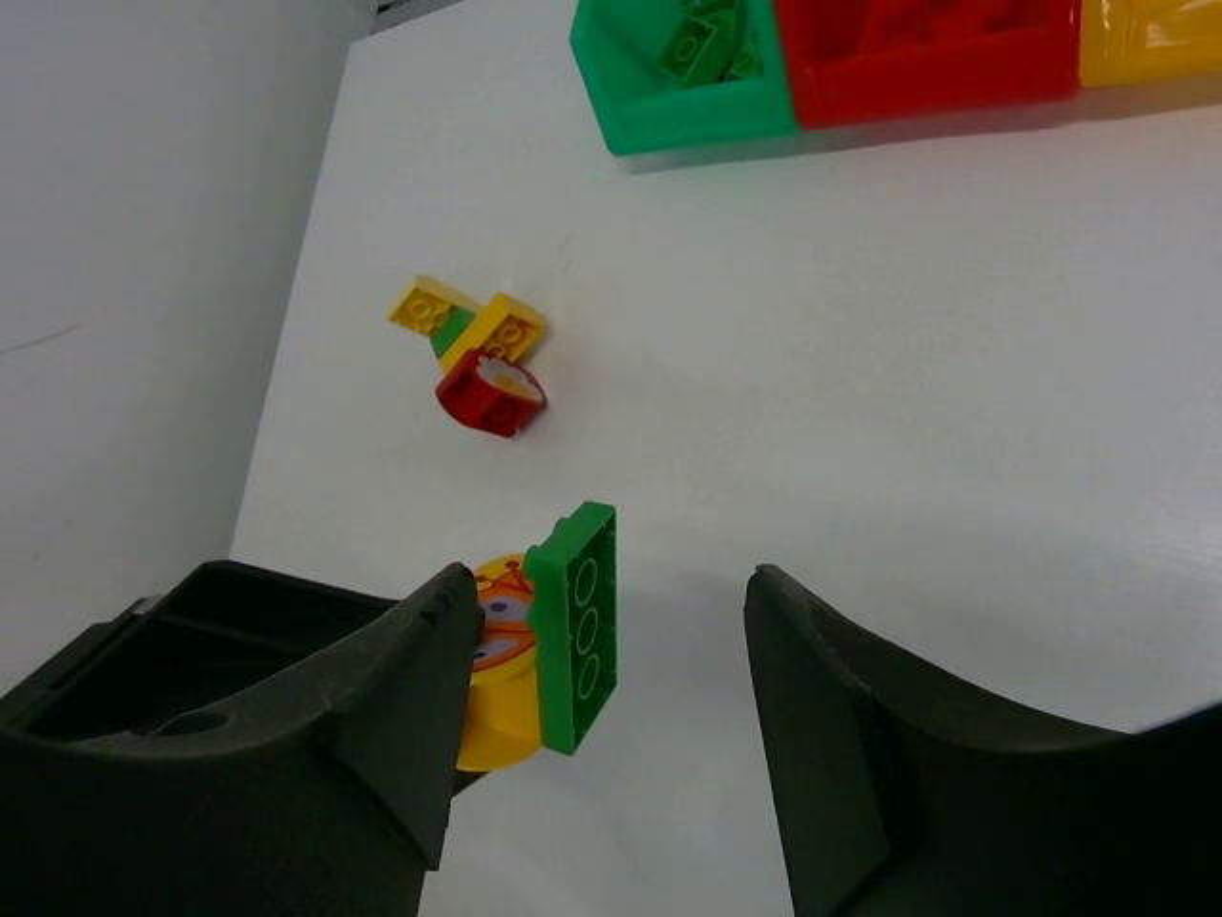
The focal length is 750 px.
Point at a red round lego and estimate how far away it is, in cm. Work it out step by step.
Pixel: (485, 392)
Opposite edges: (457, 365), (525, 424)
Span in pixels = sqrt((525 - 457)^2 + (424 - 365)^2) = 90 px
Real span: about 5.7 cm
Distance from the camera = focal length * real span / span in pixels = 750 * 5.7 / 90 = 47.5 cm
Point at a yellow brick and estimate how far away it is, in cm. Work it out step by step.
Pixel: (430, 300)
Opposite edges: (423, 333), (447, 285)
Span in pixels = sqrt((447 - 423)^2 + (333 - 285)^2) = 54 px
Real span: about 3.4 cm
Distance from the camera = focal length * real span / span in pixels = 750 * 3.4 / 54 = 47.2 cm
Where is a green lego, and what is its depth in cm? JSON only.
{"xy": [569, 568], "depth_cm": 18.7}
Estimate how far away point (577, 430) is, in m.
0.458
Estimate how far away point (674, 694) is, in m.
0.387
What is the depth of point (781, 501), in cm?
37.0
